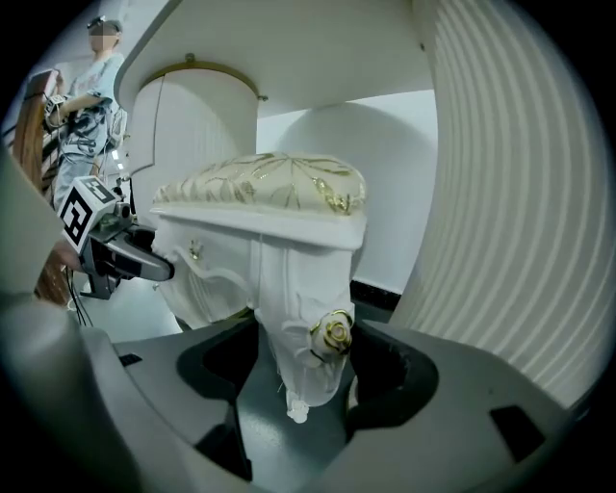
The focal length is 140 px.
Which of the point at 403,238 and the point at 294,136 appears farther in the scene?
the point at 294,136

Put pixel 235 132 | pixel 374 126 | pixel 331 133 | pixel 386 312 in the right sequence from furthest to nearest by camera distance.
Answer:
pixel 386 312 → pixel 331 133 → pixel 374 126 → pixel 235 132

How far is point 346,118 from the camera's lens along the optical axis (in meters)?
0.390

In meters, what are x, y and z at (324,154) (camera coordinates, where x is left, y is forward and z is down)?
(-0.064, 0.470, -0.333)

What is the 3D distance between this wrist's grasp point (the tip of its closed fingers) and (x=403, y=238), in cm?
45.1

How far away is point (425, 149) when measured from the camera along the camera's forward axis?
0.995ft

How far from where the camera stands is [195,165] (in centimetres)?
24.2

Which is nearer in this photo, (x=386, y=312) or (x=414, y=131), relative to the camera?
(x=414, y=131)

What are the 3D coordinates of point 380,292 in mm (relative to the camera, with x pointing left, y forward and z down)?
(-278, 503, 172)

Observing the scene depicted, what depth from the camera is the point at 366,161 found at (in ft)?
1.337

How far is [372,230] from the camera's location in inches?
18.37

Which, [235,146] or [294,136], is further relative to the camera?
[294,136]

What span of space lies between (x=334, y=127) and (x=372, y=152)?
0.540ft

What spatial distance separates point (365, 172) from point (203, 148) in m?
0.451

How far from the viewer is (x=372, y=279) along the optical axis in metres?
0.513

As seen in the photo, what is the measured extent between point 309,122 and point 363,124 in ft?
0.681

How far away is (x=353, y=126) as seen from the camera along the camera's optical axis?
0.388 m

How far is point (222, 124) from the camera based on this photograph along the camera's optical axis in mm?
245

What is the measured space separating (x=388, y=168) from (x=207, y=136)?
1.604ft

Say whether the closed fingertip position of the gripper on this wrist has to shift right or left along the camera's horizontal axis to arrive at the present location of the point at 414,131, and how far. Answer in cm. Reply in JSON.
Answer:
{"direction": "right", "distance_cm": 32.3}

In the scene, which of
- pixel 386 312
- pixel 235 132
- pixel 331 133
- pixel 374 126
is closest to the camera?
pixel 235 132

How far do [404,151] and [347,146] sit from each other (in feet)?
0.598

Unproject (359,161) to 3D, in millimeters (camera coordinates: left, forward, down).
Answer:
(-171, 419, -280)

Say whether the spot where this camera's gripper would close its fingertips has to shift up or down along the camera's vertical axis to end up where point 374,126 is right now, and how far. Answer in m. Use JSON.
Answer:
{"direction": "up", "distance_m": 0.433}

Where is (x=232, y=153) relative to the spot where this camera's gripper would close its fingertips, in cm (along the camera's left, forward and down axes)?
(17.4, 18.7, -27.9)

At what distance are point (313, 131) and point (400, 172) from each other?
1.140 feet

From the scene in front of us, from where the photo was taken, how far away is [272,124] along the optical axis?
53.0 centimetres
